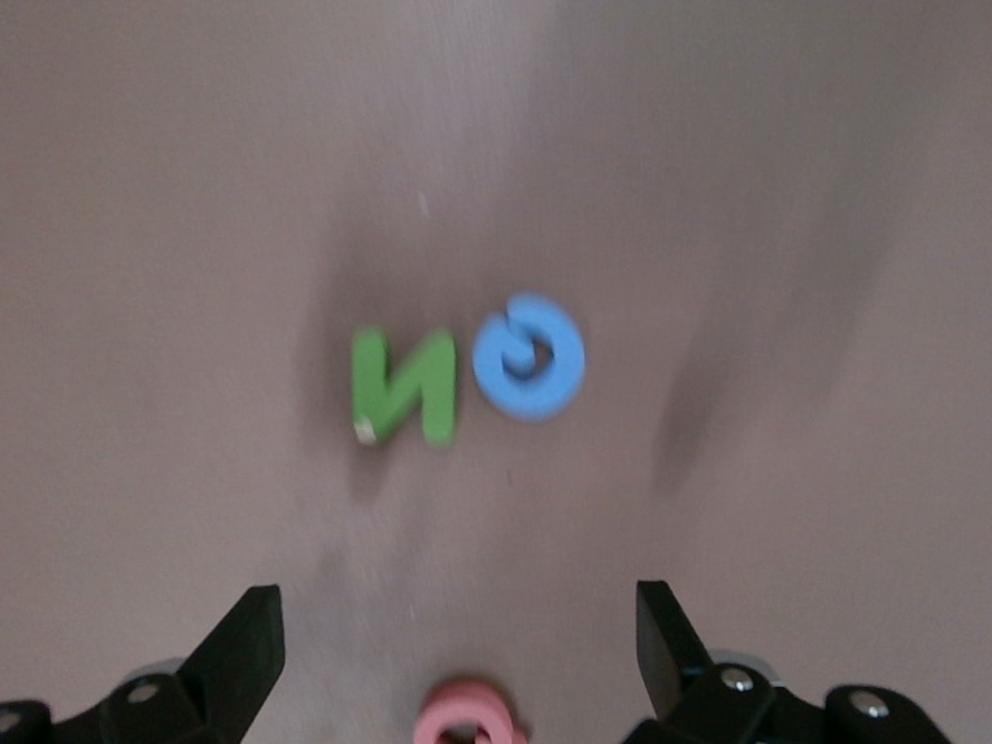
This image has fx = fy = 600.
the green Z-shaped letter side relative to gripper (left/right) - Left
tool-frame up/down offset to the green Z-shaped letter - Up by 0.05 m
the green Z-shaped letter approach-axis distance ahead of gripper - 0.02 m
